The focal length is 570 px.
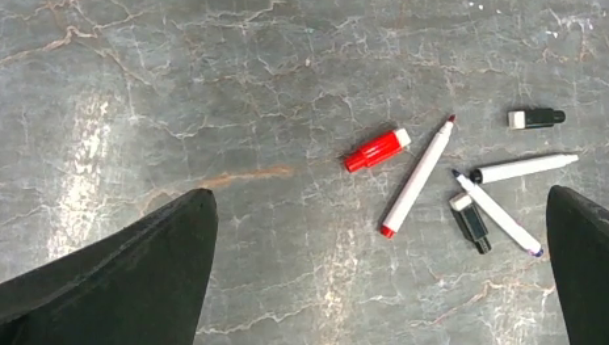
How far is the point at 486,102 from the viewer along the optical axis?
0.356 metres

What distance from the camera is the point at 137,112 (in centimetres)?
31.4

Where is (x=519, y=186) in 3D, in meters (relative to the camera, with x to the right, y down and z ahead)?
(0.144, 0.010, 0.367)

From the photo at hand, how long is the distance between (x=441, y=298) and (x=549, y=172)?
0.371 feet

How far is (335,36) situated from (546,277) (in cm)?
21.8

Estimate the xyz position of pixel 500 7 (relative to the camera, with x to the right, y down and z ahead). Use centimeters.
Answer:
(12.9, -10.9, 35.2)

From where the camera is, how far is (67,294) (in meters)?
0.088

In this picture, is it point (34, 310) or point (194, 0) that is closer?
point (34, 310)

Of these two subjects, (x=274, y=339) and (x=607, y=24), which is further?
(x=607, y=24)

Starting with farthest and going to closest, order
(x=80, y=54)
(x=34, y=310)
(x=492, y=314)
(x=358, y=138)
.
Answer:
1. (x=492, y=314)
2. (x=358, y=138)
3. (x=80, y=54)
4. (x=34, y=310)

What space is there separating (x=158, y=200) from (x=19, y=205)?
6.5 centimetres

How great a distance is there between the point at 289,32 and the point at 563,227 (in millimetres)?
232

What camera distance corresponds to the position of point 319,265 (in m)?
0.342

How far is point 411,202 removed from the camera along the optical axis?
34.5 centimetres

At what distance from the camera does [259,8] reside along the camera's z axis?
0.321m

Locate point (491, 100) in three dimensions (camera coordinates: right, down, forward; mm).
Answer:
(122, -47, 357)

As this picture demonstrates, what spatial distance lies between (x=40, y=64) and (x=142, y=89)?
4.9 centimetres

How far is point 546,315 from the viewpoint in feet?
1.247

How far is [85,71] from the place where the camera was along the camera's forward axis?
1.006 feet

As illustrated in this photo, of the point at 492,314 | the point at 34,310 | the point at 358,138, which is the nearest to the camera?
the point at 34,310

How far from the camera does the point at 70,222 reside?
1.025ft

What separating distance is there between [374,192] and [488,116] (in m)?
0.092

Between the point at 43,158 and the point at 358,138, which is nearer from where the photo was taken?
the point at 43,158
